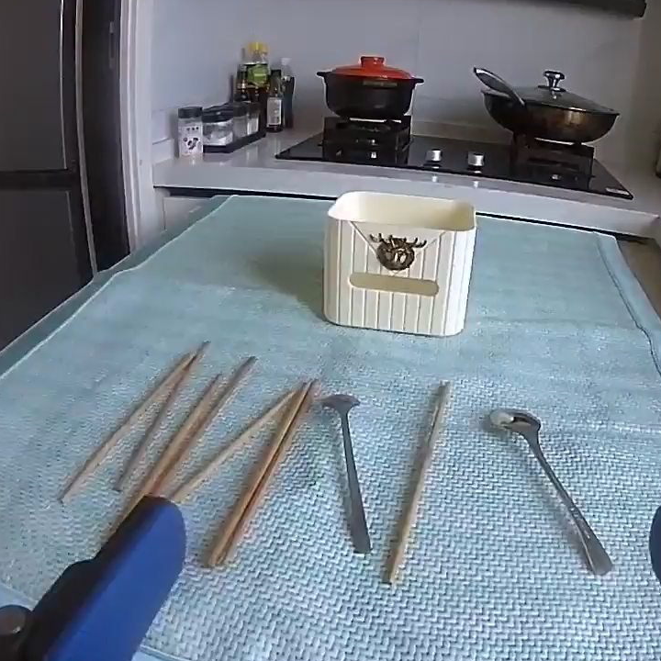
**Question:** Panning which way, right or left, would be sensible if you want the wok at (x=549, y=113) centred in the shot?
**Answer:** Right

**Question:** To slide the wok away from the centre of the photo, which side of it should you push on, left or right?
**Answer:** Left

